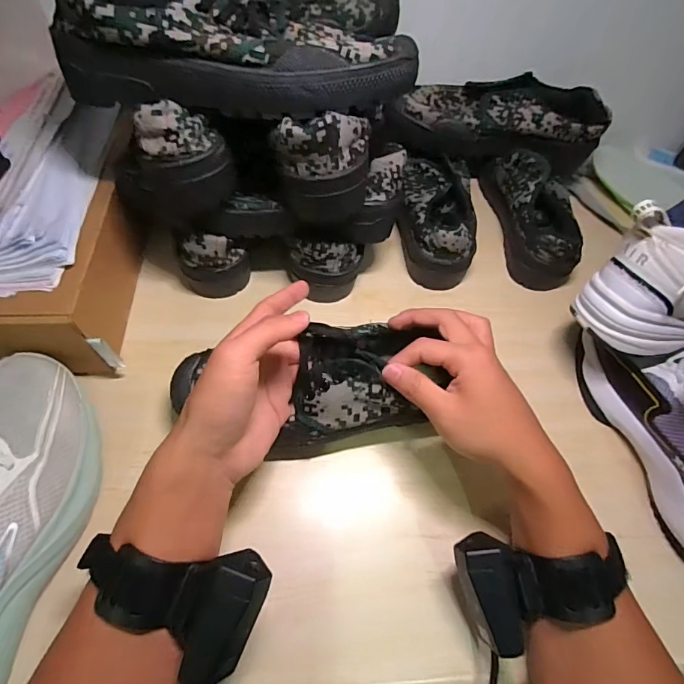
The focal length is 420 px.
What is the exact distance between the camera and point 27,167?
0.367m

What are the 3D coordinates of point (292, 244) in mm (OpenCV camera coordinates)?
(-47, -92, 406)

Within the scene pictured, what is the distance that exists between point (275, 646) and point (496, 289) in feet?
1.306

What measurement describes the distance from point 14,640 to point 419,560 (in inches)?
11.12

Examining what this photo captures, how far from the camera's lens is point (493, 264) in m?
0.500

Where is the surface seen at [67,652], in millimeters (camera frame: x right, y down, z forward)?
(-148, 168, 224)

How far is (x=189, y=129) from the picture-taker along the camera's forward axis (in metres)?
0.309

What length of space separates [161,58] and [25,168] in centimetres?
17.3

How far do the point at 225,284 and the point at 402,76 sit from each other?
0.241 metres

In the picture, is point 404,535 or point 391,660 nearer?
point 391,660

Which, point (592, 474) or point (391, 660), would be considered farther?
point (592, 474)

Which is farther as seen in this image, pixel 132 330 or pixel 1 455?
pixel 132 330

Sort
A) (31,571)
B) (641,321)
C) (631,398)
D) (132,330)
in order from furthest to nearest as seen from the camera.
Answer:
1. (132,330)
2. (631,398)
3. (641,321)
4. (31,571)

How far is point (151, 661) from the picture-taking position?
0.235 meters

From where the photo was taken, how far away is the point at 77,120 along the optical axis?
420 mm

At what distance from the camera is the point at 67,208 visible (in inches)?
14.73

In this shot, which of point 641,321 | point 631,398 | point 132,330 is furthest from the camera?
point 132,330

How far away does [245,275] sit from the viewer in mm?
452

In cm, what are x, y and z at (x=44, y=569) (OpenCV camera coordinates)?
(-20.7, 15.9, 29.0)

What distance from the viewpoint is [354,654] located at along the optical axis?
0.294 metres

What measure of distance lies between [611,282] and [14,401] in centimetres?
48.2

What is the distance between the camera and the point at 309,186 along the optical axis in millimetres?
337

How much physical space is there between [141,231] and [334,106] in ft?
0.822
